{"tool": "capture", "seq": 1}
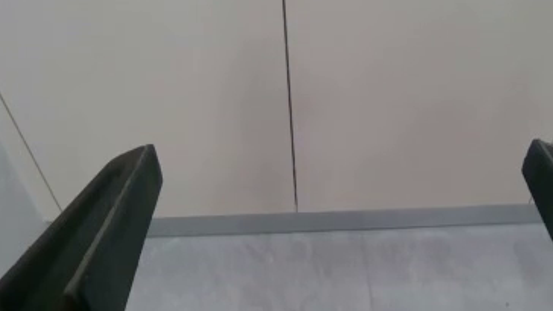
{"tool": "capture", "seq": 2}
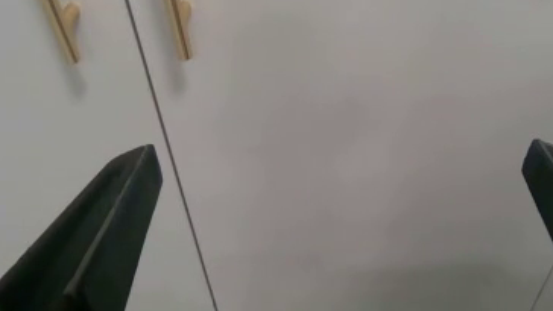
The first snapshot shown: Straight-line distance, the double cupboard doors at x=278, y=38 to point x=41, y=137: 39.3 centimeters.
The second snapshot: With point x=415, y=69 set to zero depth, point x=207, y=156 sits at 6.4 centimeters.
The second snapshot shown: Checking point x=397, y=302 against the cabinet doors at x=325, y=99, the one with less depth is the cabinet doors at x=325, y=99.
